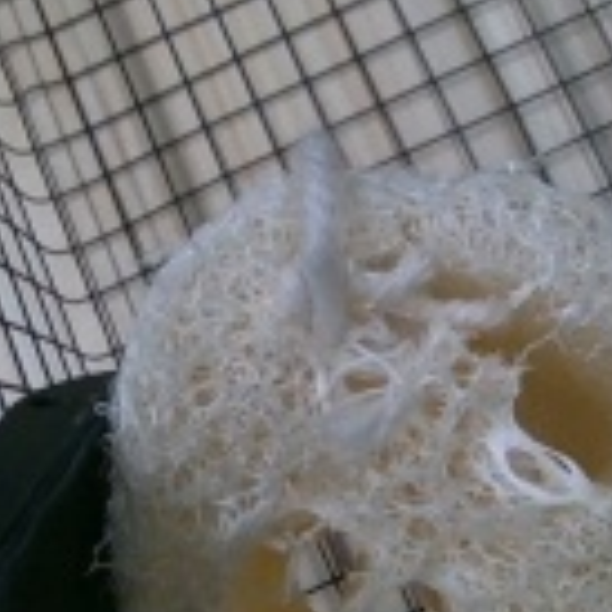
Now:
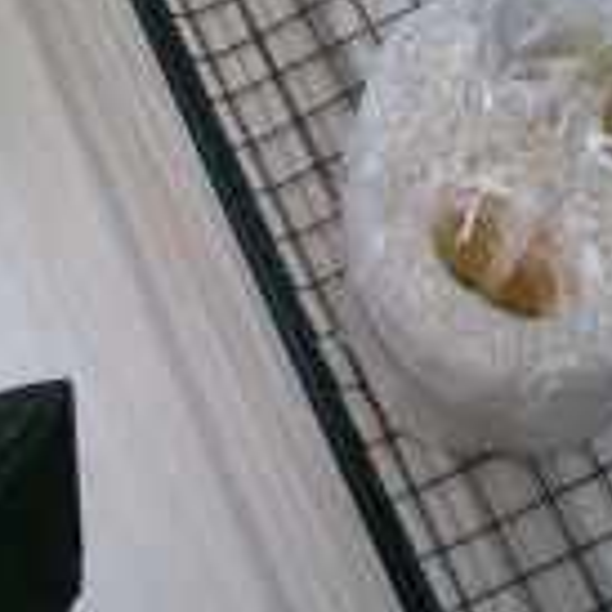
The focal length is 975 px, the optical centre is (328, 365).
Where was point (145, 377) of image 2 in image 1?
out of view
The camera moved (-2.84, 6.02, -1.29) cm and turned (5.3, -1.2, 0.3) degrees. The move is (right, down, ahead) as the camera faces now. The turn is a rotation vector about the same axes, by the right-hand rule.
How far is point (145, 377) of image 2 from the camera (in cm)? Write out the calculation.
Match in image 1: out of view, so can't triangulate
Estimated depth: about 22.7 cm
